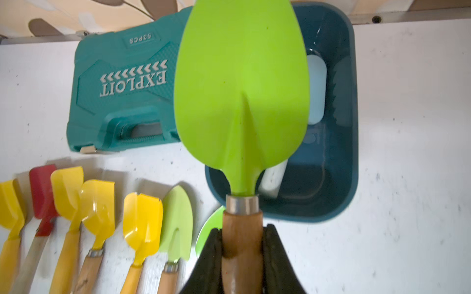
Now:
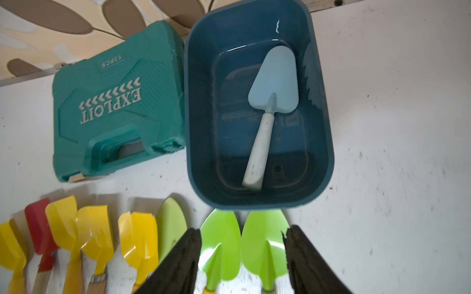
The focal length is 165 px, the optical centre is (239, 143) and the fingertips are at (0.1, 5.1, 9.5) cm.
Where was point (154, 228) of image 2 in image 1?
[160, 213]
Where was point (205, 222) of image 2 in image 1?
[212, 216]
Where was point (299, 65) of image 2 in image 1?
[330, 79]
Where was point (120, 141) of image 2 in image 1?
[137, 120]
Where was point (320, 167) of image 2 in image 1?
[337, 186]
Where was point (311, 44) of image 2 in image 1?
[349, 59]
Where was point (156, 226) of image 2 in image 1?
[162, 211]
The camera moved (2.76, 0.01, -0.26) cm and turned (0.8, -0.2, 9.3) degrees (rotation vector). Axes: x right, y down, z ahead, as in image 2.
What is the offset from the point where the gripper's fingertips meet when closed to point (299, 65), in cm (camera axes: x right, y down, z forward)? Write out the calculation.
In image 1: (330, 79)
Lens distortion: small
Without the rotation = (330, 79) rotated by (-0.8, 0.2, -9.3) degrees = (319, 68)
Parallax in x = 319 - 299 = 20 px
Pixels from centre = 319 - 239 = 80 px
Depth = (focal length * move right - pixels from centre * move ahead) / parallax = (165 * 2.76 - 80 * (-0.26)) / 20 = (455.4 - (-20.8)) / 20 = 476.2 / 20 = 23.8 cm
Right of the camera: about 8.7 cm
Down from the camera: about -10.5 cm
From the fingertips = (right, down, depth) - fingertips = (8.7, -10.5, 23.8) - (0.1, 5.1, 9.5) = (8.6, -15.6, 14.3) cm
If I closed now, would that point be between the fingertips? no
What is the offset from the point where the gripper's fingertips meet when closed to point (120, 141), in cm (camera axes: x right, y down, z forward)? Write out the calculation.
In image 1: (137, 120)
Lens distortion: small
Without the rotation = (137, 120) rotated by (-0.8, 0.2, -9.3) degrees = (136, 139)
Parallax in x = 136 - 120 = 16 px
Pixels from centre = 136 - 239 = -103 px
Depth = (focal length * move right - pixels from centre * move ahead) / parallax = (165 * 2.76 - (-103) * (-0.26)) / 16 = (455.4 - 26.78) / 16 = 428.62 / 16 = 26.8 cm
Right of the camera = (x - centre x) * depth / focal length = (120 - 239) * 26.8 / 165 = -19.3 cm
Down from the camera = (y - centre y) * depth / focal length = (141 - 143) * 26.8 / 165 = -0.3 cm
From the fingertips = (right, down, depth) - fingertips = (-19.3, -0.3, 26.8) - (0.1, 5.1, 9.5) = (-19.4, -5.4, 17.3) cm
If I closed now, would that point be between the fingertips? no
